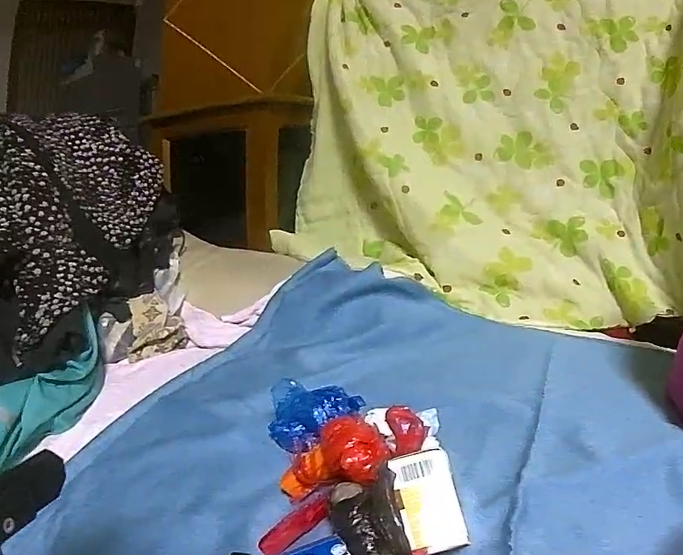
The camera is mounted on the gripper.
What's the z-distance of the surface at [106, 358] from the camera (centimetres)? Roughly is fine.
82 cm
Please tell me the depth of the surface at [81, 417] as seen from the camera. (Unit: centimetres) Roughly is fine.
66 cm
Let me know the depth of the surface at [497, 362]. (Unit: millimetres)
714 mm
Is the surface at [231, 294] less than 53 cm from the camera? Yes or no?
no
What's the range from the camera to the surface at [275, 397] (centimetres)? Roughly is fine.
54 cm
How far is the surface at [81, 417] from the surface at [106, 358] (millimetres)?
178 mm
